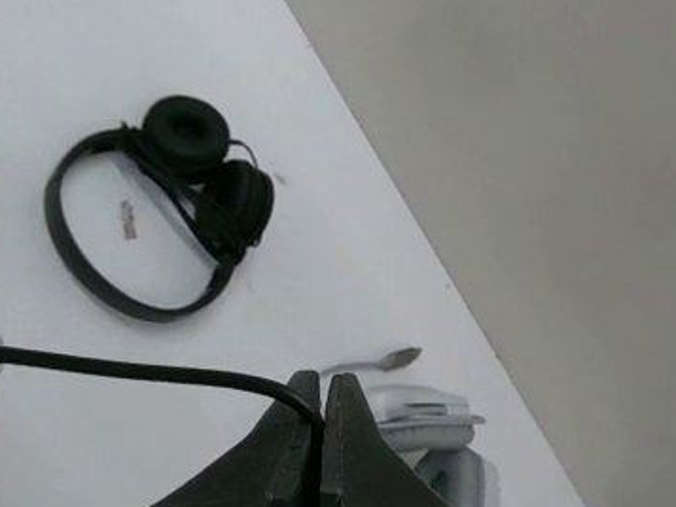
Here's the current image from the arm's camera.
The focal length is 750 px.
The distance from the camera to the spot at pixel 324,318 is 664 millimetres.
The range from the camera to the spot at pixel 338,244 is 708 millimetres.
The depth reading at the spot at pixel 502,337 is 801 millimetres.
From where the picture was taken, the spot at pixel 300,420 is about 110 millimetres away.
